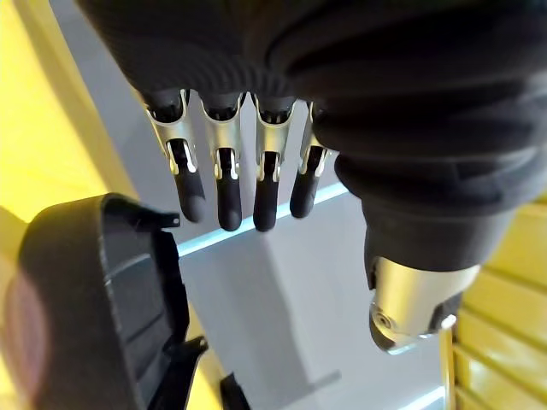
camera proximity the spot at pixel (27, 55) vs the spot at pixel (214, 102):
spot at pixel (214, 102)
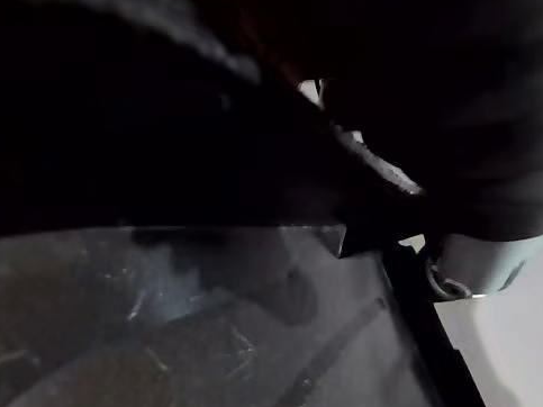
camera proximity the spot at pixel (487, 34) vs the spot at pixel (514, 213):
spot at pixel (487, 34)
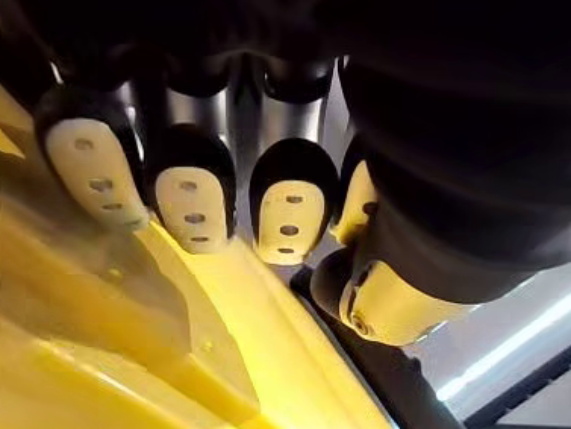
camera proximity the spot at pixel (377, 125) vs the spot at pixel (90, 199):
spot at pixel (377, 125)
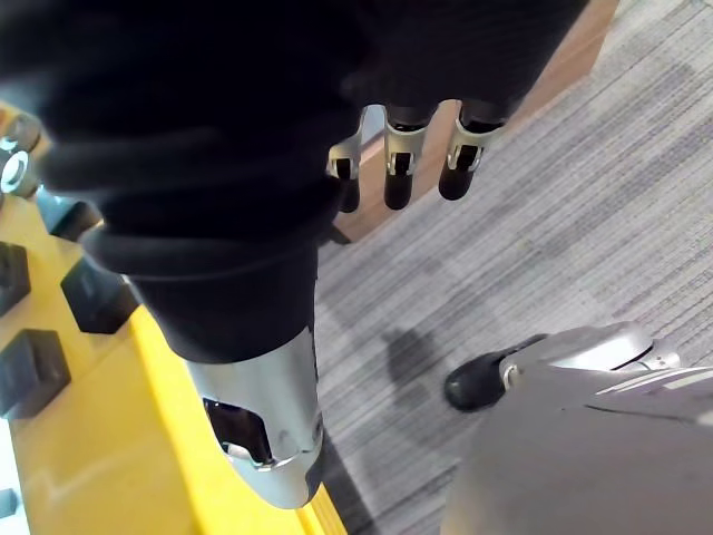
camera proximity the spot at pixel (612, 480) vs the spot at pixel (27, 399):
spot at pixel (612, 480)
